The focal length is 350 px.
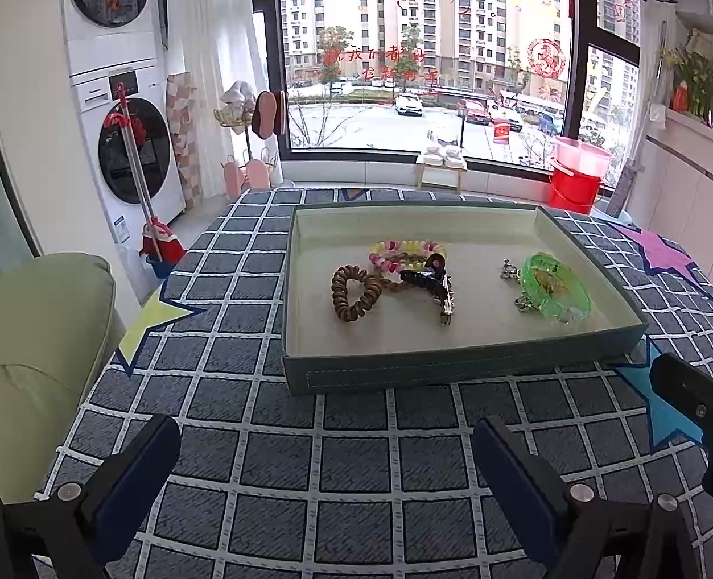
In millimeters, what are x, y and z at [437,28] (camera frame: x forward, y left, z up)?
(1519, -483, 1452)

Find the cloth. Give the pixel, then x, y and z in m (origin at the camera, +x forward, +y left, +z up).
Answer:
(322, 525), at (0.145, 0.015, -0.116)

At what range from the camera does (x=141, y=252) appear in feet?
4.298

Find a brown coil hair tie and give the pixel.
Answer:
(354, 292)

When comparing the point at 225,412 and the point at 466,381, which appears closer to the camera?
the point at 225,412

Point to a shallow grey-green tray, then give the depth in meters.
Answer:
(464, 368), 0.211 meters

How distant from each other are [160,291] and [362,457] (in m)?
0.238

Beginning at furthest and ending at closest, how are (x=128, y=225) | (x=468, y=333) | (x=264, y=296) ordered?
(x=128, y=225), (x=264, y=296), (x=468, y=333)

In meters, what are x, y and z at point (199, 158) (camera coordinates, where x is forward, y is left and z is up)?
(1.719, 0.852, 0.744)

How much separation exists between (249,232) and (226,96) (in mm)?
1538

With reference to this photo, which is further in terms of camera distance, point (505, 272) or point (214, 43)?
point (214, 43)

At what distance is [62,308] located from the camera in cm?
38.4

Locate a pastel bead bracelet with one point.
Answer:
[399,252]

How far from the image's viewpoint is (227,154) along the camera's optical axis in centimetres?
175.8

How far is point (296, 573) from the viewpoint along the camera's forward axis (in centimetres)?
12.3

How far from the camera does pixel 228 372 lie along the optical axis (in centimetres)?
22.3

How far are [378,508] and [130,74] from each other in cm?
171.6

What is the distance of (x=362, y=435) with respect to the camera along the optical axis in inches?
7.42

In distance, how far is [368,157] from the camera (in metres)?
1.980

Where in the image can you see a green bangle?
[558,286]

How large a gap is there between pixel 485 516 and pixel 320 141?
215.5 centimetres

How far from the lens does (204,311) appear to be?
27.3 centimetres
